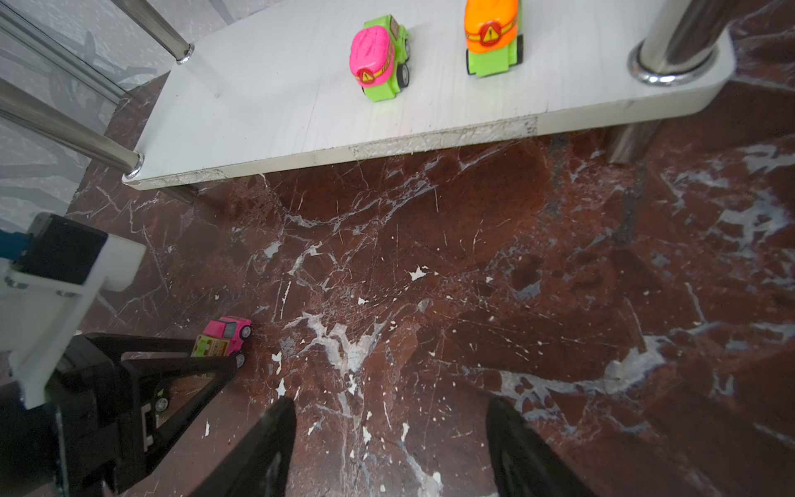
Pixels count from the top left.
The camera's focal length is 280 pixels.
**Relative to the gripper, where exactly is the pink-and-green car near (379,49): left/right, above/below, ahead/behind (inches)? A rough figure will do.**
left: 0, up: 4, forward: 5

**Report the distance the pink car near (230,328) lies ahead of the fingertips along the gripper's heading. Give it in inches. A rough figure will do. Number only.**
5

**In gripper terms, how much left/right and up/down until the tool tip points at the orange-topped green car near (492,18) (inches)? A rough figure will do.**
right: 2, up: 5

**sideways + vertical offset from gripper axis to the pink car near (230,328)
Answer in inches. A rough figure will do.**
left: 5, down: 3

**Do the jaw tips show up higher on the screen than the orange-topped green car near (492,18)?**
no

